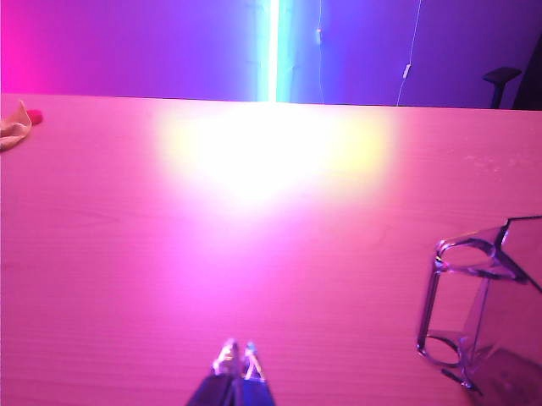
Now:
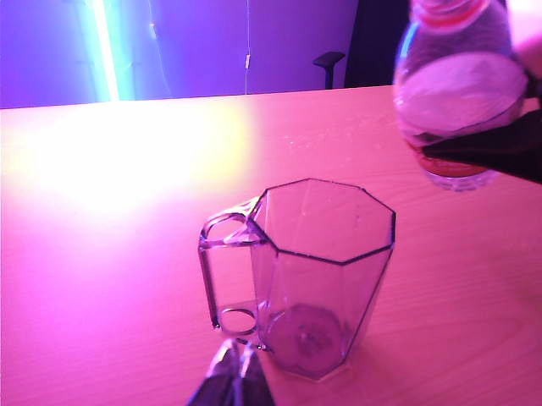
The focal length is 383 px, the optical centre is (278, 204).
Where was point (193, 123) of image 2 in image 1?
[367, 131]
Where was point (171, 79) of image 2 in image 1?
[326, 86]
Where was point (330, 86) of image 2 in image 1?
[498, 105]
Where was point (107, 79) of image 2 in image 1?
[268, 79]
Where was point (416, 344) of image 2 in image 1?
out of view
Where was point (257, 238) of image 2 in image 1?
[510, 274]
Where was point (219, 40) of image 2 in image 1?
[381, 48]
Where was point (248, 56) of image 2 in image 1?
[408, 65]
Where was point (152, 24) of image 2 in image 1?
[319, 29]
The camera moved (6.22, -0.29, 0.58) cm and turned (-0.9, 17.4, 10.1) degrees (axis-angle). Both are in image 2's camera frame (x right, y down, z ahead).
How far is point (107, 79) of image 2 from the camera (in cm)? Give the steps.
Match in image 1: (268, 79)
Lens distortion: small
Corrected for the turn = (268, 79) rotated by (0.9, -17.4, -10.1) degrees = (122, 79)
Parallax in x = 122 - 107 = 15 px
Pixels from centre = 122 - 278 = -156 px
Depth = (focal length · move right - pixels from centre · move ahead) / parallax = (383 · 6.22 - (-156) · 0.58) / 15 = (2382.26 - (-90.48)) / 15 = 2472.74 / 15 = 164.8 cm
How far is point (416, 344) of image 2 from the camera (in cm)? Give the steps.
Match in image 1: out of view, so can't triangulate
Depth by eye ≈ 26.5 cm
